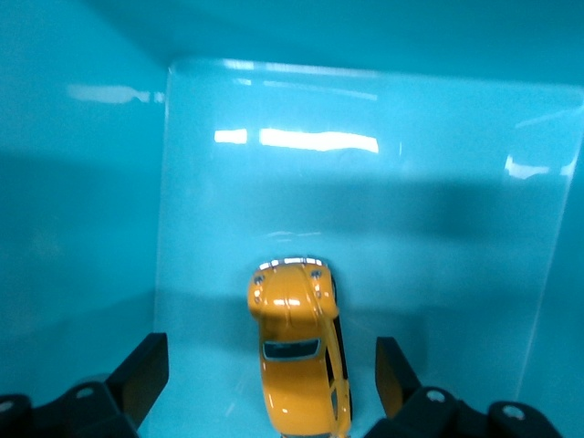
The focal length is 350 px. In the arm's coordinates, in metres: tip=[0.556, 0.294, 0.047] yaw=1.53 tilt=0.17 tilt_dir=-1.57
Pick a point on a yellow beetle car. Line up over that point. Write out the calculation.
Yellow beetle car: pixel (290, 294)
Spot straight below the gripper: (280, 341)
Gap right in the picture ≈ 0.004 m
Gap up in the picture ≈ 0.022 m
Picture right, in the arm's axes = (cos(yaw), sin(yaw)) = (cos(1.53), sin(1.53)) = (0.041, 0.999)
Picture up, in the arm's axes = (-sin(yaw), cos(yaw)) = (-0.999, 0.041)
Move = gap right × picture right + gap up × picture up = 0.004 × (0.041, 0.999) + 0.022 × (-0.999, 0.041) = (-0.022, 0.005) m
New position = tip + move = (0.556, 0.294) + (-0.022, 0.005) = (0.534, 0.299) m
Distance to move = √((-0.022)² + 0.005²) = 0.023 m
Lined up to begin with (within 0.02 m)? 0.023 ≥ 0.02, so no
